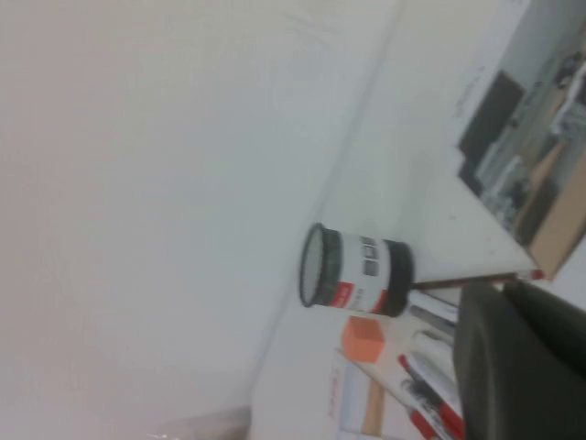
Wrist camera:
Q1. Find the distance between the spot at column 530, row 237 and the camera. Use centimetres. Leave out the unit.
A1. 39.5

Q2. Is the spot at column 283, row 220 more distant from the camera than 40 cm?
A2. Yes

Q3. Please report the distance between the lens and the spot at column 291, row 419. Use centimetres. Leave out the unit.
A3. 94.1

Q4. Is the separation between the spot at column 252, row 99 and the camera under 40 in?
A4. Yes

